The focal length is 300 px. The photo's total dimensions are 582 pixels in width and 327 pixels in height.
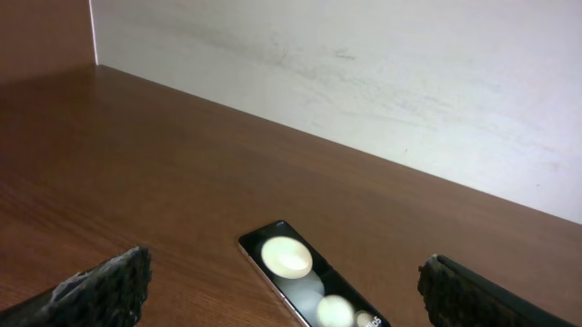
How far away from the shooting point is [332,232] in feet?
1.248

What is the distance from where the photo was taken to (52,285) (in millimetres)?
235

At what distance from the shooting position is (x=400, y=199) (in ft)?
1.627

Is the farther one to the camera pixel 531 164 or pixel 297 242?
pixel 531 164

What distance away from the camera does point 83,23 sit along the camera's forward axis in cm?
60.8

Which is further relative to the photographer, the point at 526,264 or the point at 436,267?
the point at 526,264

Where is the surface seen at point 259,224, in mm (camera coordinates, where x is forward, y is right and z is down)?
(358, -39, 73)

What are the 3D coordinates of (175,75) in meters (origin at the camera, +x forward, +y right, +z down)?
(0.641, -0.252, -0.193)

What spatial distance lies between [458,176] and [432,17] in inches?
12.44

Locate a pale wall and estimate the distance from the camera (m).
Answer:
[382, 82], 0.558 m

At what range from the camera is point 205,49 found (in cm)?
60.2

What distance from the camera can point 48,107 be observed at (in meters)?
0.457

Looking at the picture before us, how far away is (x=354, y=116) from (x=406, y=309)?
15.11 inches

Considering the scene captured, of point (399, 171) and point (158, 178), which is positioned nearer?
point (158, 178)

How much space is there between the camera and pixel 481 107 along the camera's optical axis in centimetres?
54.2

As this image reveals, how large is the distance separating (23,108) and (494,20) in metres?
0.752

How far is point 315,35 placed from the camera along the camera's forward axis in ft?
1.794

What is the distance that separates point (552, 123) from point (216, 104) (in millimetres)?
646
